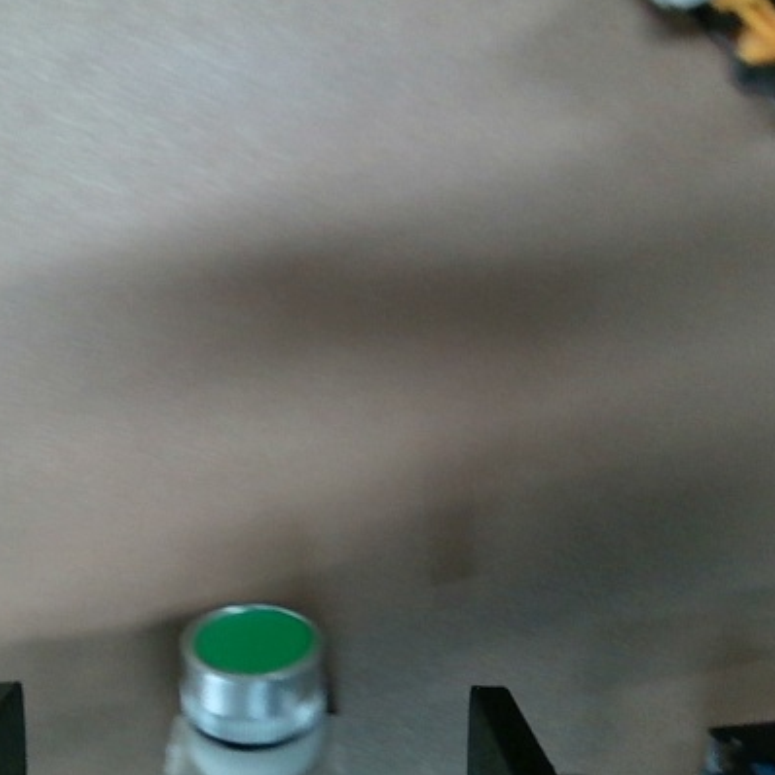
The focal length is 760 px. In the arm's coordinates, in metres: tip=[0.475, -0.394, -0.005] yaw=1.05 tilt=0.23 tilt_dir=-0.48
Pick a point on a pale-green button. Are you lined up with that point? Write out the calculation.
Pale-green button: at (248, 729)
Going straight down, the gripper lands at: (248, 702)
Gap right in the picture ≈ 0.001 m
Gap up in the picture ≈ 0.009 m, after correcting for the viewing angle (in raw pixels, the point is below the landing spot)
Picture right, in the arm's axes = (cos(yaw), sin(yaw)) = (cos(1.05), sin(1.05)) = (0.498, 0.867)
Picture up, in the arm's axes = (-sin(yaw), cos(yaw)) = (-0.867, 0.498)
Move = gap right * picture right + gap up * picture up = 0.001 * (0.498, 0.867) + 0.009 * (-0.867, 0.498) = (-0.007, 0.005) m
Goal = tip + move = (0.475, -0.394) + (-0.007, 0.005) = (0.468, -0.389) m
Distance to move = sqrt((-0.007)^2 + 0.005^2) = 0.009 m
Lined up (within 0.02 m)? 0.009 < 0.02, so yes
